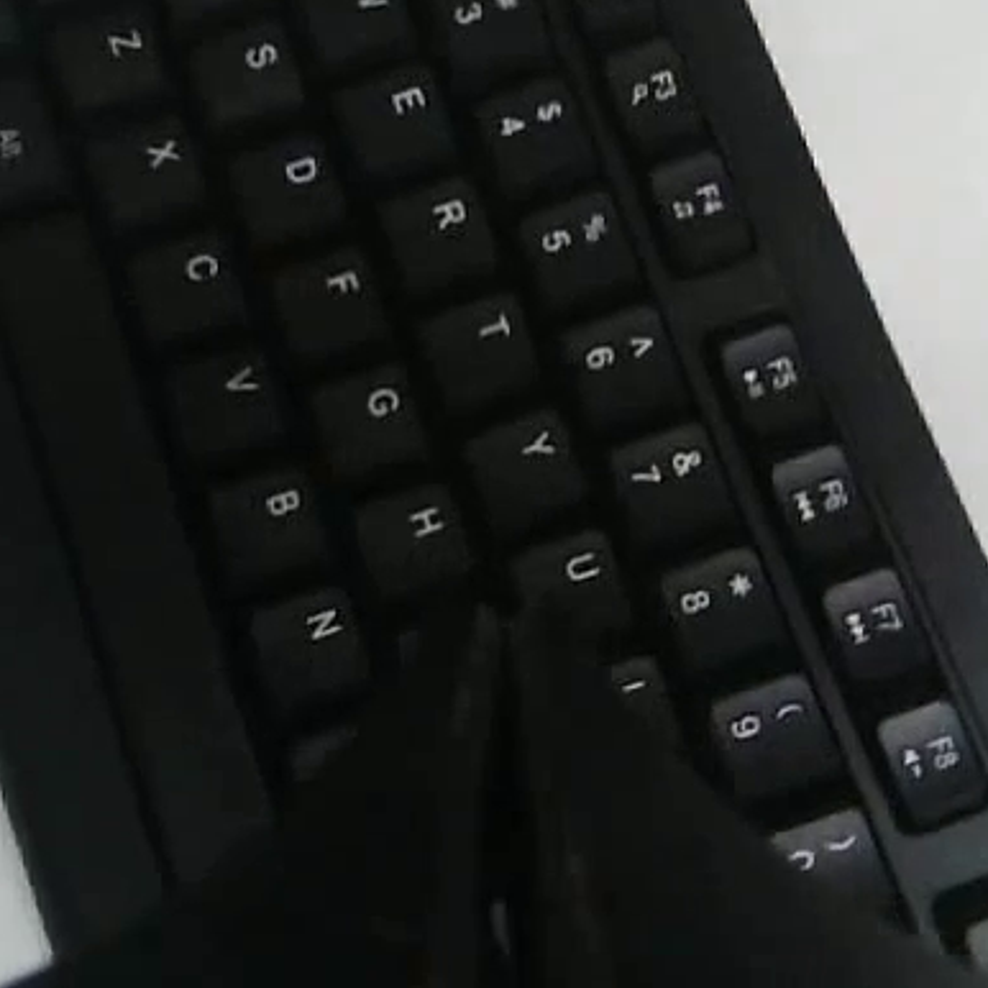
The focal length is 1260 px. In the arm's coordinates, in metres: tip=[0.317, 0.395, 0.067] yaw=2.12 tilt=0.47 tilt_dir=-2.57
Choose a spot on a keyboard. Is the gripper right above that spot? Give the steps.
Keyboard: pixel (349, 244)
Going straight down, the gripper lands at: (493, 699)
Gap right in the image ≈ -0.022 m
Gap up in the image ≈ 0.065 m
Image right, in the arm's axes = (cos(yaw), sin(yaw)) = (cos(2.12), sin(2.12)) = (-0.522, 0.853)
Image up, in the arm's axes = (-sin(yaw), cos(yaw)) = (-0.853, -0.522)
Move = gap right × image right + gap up × image up = -0.022 × (-0.522, 0.853) + 0.065 × (-0.853, -0.522) = (-0.044, -0.053) m
Goal = tip + move = (0.317, 0.395) + (-0.044, -0.053) = (0.273, 0.342) m
Distance to move = √((-0.044)² + (-0.053)²) = 0.069 m
Lined up (within 0.02 m)? 0.069 ≥ 0.02, so no
